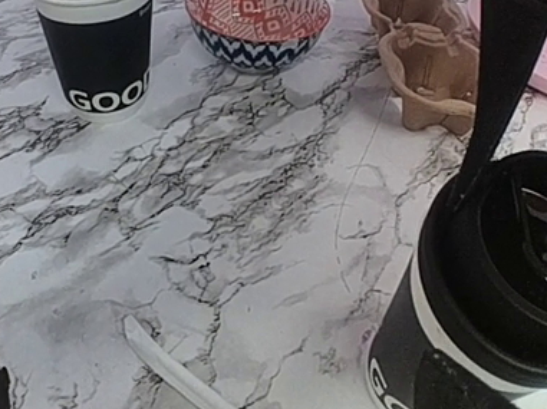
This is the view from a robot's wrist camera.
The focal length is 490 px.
> Suppose two grippers wait at opposite side edges of the image. Which one, left or right, has the shorter reach to the cup?
left
> If a conveyor moved the cup sideways until it reached the gripper, would it carry the cup left or right in the camera image?
right
